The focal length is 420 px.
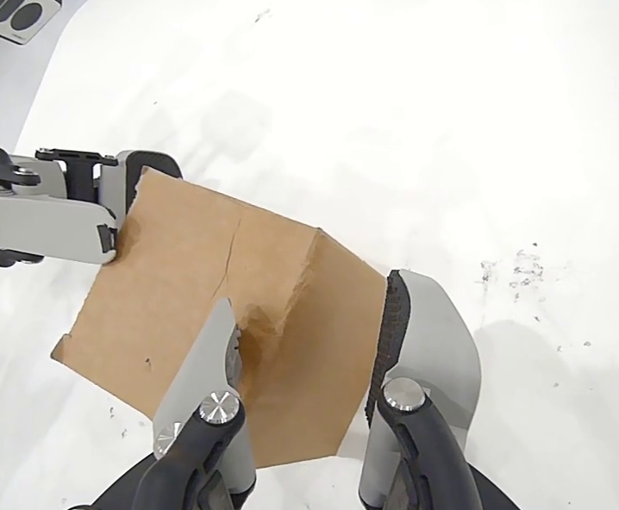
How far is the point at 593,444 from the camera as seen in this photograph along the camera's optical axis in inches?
4.90

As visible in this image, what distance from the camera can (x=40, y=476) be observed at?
0.950 feet

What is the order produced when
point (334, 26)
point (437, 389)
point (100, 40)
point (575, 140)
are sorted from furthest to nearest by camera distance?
point (100, 40)
point (334, 26)
point (575, 140)
point (437, 389)

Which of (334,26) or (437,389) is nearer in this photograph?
(437,389)

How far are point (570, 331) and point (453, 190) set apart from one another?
7.8 cm

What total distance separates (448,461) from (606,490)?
0.094 metres

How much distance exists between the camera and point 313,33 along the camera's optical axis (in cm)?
27.8

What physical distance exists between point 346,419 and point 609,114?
0.540 ft

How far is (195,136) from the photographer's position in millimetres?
313

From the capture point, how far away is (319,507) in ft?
0.556

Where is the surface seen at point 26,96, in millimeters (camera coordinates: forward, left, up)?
(2386, 1579, 871)

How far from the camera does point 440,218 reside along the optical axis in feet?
0.607

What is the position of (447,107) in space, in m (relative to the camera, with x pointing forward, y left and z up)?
(0.202, -0.065, 0.071)

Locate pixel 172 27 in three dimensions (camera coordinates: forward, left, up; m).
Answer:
(0.389, 0.124, 0.202)

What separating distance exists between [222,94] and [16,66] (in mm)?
3131

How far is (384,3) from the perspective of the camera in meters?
0.250

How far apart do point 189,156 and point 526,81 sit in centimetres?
22.4

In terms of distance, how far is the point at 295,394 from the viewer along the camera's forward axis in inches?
5.31

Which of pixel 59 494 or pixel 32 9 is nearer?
pixel 32 9

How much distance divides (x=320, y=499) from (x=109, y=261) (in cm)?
13.1

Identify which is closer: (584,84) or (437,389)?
(437,389)

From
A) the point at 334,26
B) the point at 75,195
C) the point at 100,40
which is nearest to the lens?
the point at 75,195

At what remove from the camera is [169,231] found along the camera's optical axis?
15.0 cm
